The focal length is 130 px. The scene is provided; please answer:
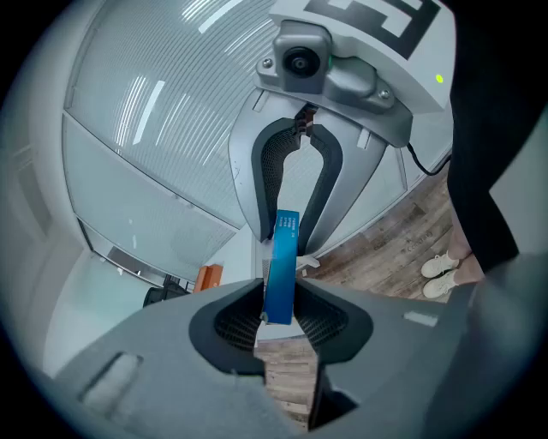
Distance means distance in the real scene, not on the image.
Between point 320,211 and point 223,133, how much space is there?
59.7cm

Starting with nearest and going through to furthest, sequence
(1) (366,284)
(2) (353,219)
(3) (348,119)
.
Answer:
(3) (348,119), (1) (366,284), (2) (353,219)

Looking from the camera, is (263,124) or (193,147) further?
(193,147)

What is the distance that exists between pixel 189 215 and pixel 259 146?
0.851 metres

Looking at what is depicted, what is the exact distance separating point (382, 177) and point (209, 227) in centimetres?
122.3

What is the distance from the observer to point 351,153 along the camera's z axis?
0.082m

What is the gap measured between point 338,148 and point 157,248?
1.410 meters

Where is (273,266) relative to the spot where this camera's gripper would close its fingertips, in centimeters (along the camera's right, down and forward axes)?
(-0.9, -2.4, -3.5)

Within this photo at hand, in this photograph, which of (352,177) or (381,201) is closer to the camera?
(352,177)

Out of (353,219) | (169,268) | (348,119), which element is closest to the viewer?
(348,119)

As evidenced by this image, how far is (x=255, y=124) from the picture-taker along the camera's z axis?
0.297ft

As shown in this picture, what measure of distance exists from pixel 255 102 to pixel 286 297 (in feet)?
0.469

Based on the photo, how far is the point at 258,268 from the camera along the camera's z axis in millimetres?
555

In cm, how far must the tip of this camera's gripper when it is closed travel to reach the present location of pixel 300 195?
61.6

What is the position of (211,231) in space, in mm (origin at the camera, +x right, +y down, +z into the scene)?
(-443, 99, 856)

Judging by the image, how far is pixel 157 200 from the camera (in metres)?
0.648

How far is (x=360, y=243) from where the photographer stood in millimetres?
926

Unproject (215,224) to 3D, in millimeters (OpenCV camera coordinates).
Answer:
(-396, 42, 816)

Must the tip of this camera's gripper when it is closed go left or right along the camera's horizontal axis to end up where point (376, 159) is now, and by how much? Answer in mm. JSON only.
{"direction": "right", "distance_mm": 69}

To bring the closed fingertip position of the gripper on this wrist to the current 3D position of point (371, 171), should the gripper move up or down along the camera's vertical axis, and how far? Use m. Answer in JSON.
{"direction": "up", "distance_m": 0.089}

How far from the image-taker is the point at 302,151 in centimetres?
53.5

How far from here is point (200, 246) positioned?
937 mm

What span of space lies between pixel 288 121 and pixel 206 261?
1247mm

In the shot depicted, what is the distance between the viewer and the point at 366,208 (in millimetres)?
858

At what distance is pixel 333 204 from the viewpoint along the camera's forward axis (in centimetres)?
9.2

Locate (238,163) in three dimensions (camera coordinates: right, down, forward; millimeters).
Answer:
(-29, -44, 98)

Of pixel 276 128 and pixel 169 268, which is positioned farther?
pixel 169 268
